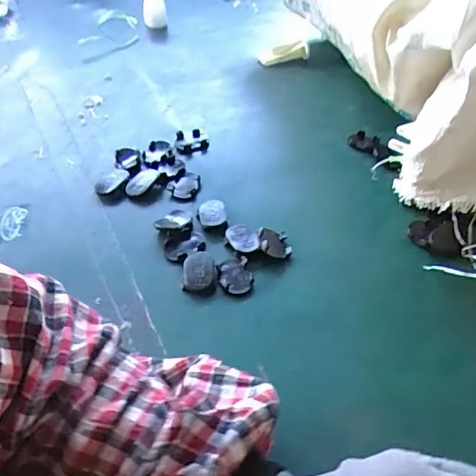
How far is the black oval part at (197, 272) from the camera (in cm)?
46.2
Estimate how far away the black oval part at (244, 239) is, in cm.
49.6
